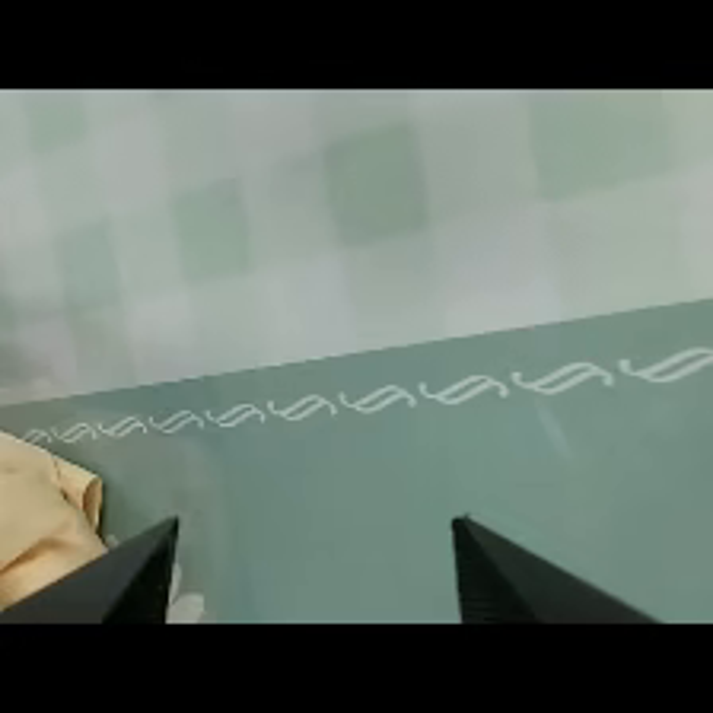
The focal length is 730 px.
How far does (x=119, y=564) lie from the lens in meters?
0.158

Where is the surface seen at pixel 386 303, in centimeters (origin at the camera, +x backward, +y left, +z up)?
(-27.7, -2.9, 3.5)

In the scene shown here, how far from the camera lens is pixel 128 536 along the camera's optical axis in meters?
0.370

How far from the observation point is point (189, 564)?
1.149 ft

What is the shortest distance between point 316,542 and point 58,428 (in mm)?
164

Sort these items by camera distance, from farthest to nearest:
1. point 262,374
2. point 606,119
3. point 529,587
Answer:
point 262,374, point 606,119, point 529,587

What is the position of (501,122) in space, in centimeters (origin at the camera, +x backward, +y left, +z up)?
(-24.5, -6.4, 9.2)

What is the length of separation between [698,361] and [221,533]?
21.0 cm

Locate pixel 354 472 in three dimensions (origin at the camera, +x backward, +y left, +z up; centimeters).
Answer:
(-29.5, -1.8, -3.1)

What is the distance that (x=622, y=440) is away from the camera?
238 mm

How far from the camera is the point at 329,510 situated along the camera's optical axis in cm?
30.4

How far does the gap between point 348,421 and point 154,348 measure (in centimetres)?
10.8

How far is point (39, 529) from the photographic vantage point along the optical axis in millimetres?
329

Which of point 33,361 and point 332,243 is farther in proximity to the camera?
point 33,361

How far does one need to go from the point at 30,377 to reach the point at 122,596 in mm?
274

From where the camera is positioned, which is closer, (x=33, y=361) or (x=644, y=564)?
(x=644, y=564)

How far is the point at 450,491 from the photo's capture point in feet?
0.896

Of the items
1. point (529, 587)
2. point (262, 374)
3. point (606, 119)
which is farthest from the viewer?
point (262, 374)

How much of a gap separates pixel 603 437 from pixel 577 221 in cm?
7.1

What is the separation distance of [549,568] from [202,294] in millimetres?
211

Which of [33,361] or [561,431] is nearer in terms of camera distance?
[561,431]

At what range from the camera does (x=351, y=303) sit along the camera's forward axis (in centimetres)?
28.5

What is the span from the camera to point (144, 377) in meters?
0.352
